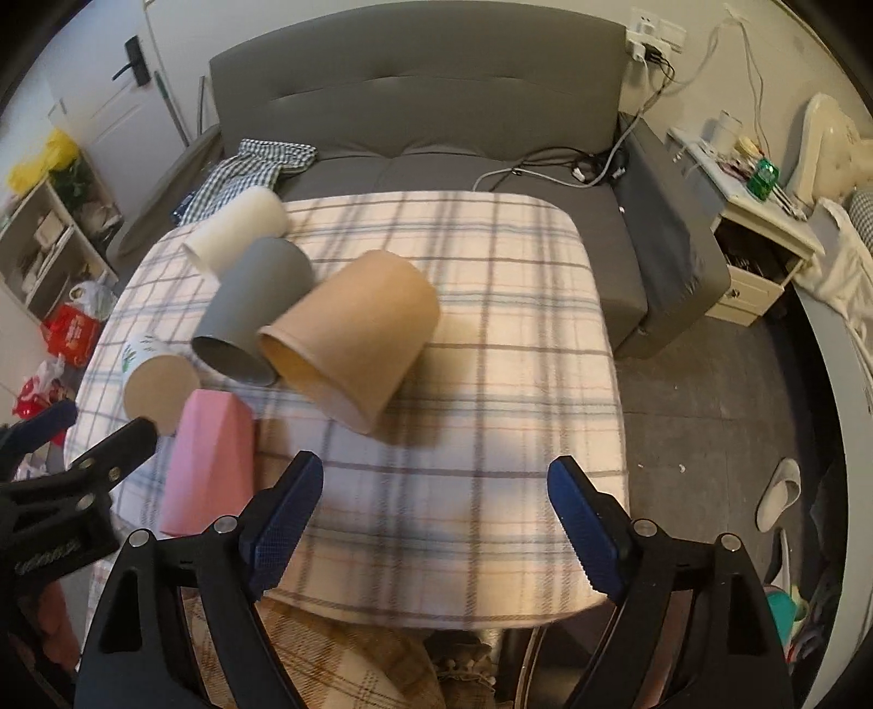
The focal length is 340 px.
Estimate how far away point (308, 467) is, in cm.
10.0
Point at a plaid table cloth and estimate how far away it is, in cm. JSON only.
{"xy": [435, 525], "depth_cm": 18.7}
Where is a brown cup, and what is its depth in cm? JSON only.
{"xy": [347, 346], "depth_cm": 16.3}
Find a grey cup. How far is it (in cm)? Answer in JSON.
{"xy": [271, 276], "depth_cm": 21.3}
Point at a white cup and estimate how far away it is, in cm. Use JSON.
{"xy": [159, 380], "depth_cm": 18.8}
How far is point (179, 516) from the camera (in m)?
0.134
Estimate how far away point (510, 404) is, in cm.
22.3
